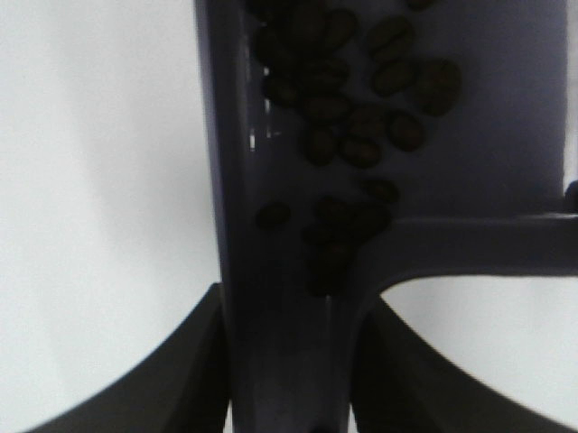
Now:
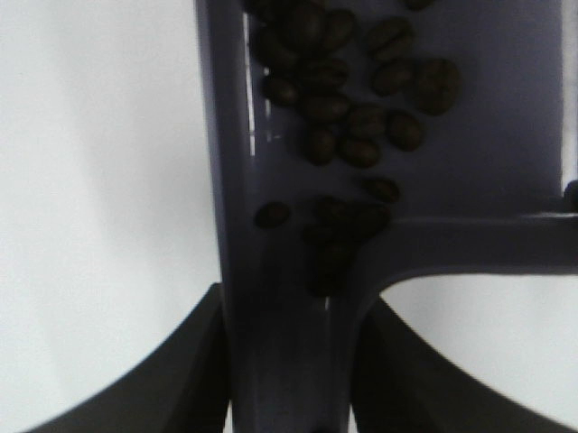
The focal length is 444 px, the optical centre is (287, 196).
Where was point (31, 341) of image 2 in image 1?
[32, 343]
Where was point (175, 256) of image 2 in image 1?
[176, 259]
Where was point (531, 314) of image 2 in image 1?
[531, 316]
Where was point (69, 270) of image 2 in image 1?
[70, 273]
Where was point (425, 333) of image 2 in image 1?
[425, 335]
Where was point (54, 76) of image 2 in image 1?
[55, 80]
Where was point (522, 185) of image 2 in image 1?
[521, 190]
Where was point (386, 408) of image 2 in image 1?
on the gripper
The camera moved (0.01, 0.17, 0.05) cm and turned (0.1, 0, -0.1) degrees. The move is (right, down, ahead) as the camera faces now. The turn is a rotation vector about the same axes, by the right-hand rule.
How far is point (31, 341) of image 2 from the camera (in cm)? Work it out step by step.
In image 1: (32, 343)
Lens distortion: small
With the camera's turn undone = (32, 343) rotated by (-0.1, 0, 0.1) degrees = (32, 343)
Parallax in y = 343 − 341 = 2 px, too small to triangulate
Depth ≈ 20.5 cm
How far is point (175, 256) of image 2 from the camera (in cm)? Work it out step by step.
In image 1: (176, 259)
Lens distortion: small
With the camera's turn undone = (176, 259) rotated by (-0.1, 0, 0.1) degrees = (176, 260)
Parallax in y = 260 − 256 = 4 px, too small to triangulate
Depth ≈ 18.9 cm
